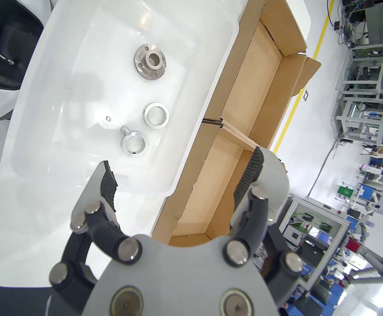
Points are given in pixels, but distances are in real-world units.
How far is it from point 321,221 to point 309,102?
179.3 cm

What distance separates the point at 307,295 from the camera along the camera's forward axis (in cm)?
169.8

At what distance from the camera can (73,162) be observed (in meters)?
0.236

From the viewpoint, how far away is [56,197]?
237mm

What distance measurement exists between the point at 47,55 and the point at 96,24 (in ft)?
0.269

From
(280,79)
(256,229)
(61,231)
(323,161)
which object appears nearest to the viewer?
(256,229)

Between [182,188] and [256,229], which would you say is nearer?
[256,229]

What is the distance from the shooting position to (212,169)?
40.6cm

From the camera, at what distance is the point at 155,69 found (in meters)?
0.236

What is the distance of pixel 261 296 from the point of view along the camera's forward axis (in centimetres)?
4.4

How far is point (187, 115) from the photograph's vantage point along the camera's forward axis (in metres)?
0.320

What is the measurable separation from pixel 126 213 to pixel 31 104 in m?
0.251

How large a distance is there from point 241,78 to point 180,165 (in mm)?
291

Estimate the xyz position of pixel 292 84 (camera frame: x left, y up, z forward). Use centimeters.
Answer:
(-30.8, 19.5, 39.4)

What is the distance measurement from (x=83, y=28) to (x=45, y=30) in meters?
0.047

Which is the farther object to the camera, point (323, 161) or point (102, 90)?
point (323, 161)

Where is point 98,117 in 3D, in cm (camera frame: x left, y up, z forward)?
(14.4, 5.8, 23.6)

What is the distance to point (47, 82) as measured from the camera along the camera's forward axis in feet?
0.622

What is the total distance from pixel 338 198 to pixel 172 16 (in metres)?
6.698

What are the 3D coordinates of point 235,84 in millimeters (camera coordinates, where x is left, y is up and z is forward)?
(-124, 169, 356)

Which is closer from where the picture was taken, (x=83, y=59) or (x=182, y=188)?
(x=83, y=59)

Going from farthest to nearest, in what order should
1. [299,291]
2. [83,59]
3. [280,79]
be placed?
1. [299,291]
2. [280,79]
3. [83,59]

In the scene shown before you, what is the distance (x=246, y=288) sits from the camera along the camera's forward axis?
0.047m
